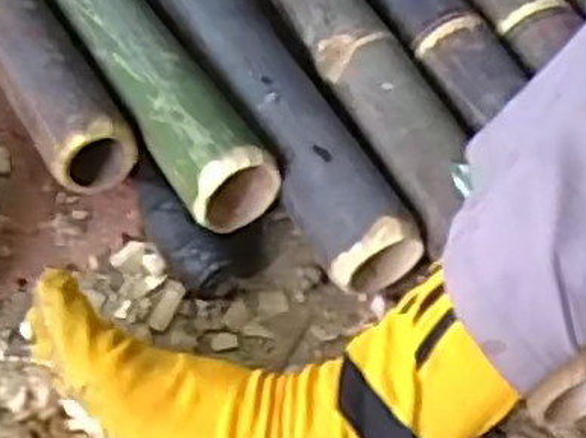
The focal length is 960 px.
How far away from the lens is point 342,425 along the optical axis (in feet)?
1.562

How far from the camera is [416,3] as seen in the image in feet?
2.189

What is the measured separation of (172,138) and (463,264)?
0.671 ft

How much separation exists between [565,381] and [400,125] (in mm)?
178

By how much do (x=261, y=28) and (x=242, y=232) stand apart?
0.507ft

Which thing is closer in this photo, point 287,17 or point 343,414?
point 343,414

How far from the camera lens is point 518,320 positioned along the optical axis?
461 millimetres

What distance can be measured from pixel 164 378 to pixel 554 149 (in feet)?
0.707

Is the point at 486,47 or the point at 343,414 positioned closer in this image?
the point at 343,414

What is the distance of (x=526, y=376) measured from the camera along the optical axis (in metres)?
0.476

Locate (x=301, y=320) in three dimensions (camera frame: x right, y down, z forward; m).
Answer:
(0.004, 0.061, 0.593)

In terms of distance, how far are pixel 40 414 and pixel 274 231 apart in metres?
0.187

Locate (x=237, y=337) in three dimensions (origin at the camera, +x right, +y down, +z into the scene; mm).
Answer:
(-34, 71, 586)

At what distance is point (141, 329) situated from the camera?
1.925ft

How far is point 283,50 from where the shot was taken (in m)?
0.649

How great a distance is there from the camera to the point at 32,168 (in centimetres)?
64.5

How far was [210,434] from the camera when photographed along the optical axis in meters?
0.478

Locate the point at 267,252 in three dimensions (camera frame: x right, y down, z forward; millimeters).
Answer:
(-17, 21, 621)

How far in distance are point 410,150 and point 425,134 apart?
0.020 metres

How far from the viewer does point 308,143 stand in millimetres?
591
